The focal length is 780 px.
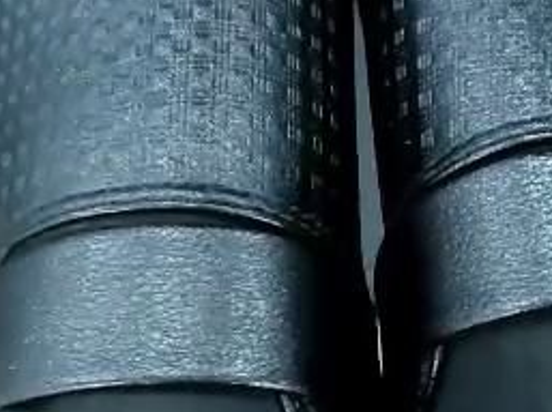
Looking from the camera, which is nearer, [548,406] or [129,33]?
[548,406]

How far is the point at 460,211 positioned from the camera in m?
0.106

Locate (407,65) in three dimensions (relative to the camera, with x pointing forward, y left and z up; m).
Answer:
(0.118, -0.020, 0.022)

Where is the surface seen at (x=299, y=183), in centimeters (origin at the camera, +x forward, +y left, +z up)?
(11.3, -0.3, 0.3)

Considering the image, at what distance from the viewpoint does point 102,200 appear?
0.354 feet

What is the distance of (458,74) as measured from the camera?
111mm

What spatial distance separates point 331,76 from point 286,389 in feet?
0.163

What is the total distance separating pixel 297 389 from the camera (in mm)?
101

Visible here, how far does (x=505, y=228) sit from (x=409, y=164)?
0.068 ft

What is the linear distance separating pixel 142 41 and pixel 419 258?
0.051 metres

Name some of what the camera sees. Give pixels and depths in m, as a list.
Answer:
- held shoes (155,136): 0.109 m

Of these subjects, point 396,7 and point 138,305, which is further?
point 396,7

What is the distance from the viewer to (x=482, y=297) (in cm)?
10.1

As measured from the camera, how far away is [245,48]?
0.113 meters

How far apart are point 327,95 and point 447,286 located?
35 millimetres

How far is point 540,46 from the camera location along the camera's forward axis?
0.106m

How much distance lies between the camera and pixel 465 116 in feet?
0.359
